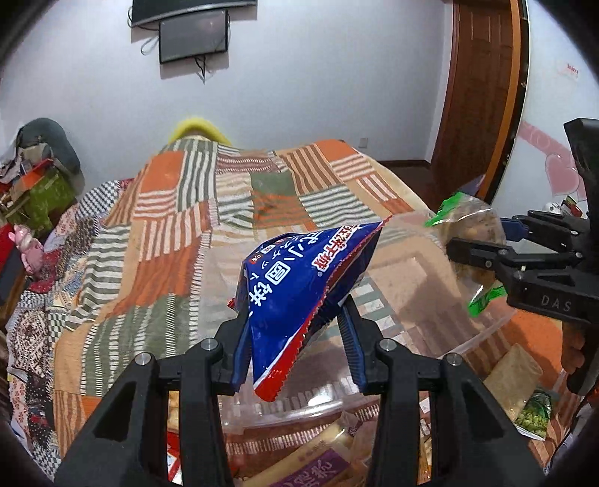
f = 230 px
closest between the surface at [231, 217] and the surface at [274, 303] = the surface at [274, 303]
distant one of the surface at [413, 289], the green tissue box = no green tissue box in view
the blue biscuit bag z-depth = 3.7 inches
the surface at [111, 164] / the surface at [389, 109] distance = 82.4 inches
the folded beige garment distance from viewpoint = not in the image
